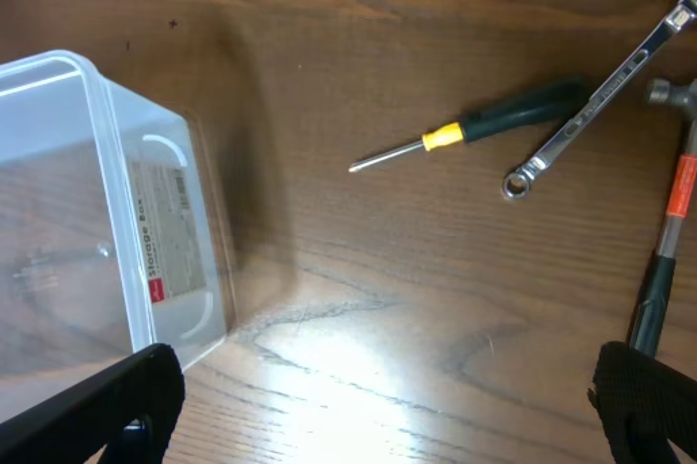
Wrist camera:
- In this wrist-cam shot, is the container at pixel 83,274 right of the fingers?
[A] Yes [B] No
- [B]
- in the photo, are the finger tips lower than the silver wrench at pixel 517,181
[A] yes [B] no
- [A]
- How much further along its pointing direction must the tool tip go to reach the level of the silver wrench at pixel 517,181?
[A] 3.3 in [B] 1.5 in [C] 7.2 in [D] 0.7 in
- [C]
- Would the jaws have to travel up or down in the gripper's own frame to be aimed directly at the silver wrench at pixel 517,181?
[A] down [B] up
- [A]
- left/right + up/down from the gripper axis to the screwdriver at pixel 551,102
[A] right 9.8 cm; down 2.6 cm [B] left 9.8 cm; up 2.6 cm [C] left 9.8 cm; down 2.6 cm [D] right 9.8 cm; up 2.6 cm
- [D]
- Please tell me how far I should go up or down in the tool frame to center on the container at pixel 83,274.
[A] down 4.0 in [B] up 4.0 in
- [A]
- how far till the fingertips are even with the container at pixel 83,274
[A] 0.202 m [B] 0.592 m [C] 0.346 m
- [A]
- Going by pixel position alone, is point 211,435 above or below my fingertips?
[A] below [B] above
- [A]
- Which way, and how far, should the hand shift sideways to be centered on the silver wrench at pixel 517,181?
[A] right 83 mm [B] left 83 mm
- [A]
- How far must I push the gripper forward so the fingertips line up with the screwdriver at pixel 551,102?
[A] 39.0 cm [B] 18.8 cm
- [B]
